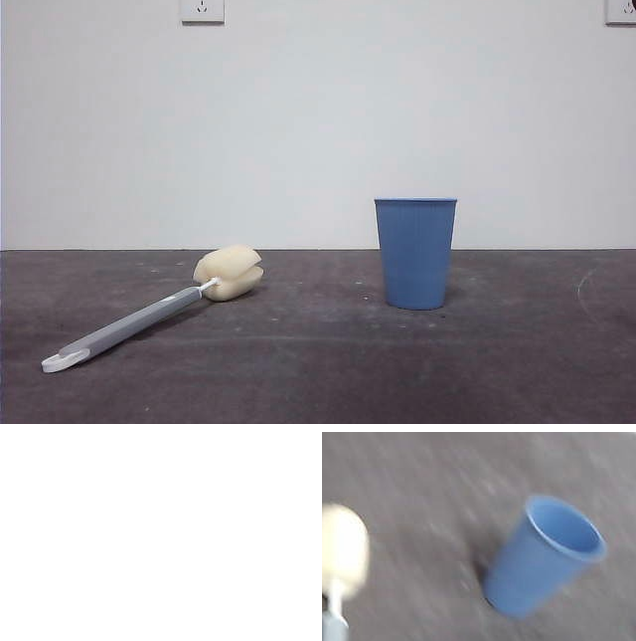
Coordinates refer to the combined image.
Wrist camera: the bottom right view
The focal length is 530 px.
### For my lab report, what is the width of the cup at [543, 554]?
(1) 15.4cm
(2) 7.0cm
2

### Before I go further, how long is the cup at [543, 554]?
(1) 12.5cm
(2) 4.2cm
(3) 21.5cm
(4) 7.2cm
1

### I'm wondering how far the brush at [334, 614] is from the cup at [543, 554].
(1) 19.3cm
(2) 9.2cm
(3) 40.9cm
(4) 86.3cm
1

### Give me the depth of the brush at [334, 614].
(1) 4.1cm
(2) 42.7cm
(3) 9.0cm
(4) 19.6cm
2

